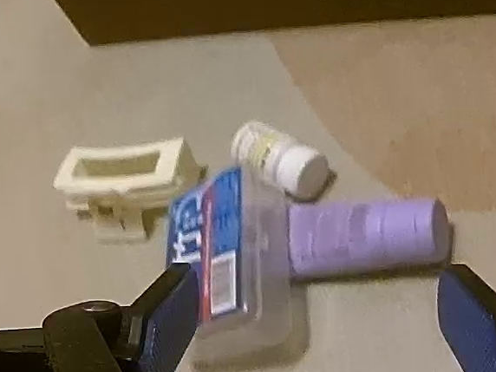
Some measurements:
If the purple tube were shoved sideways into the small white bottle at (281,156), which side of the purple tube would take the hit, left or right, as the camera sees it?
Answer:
left
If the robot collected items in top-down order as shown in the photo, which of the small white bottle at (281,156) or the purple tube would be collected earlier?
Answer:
the small white bottle
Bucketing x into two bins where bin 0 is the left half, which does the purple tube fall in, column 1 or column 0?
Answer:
column 1
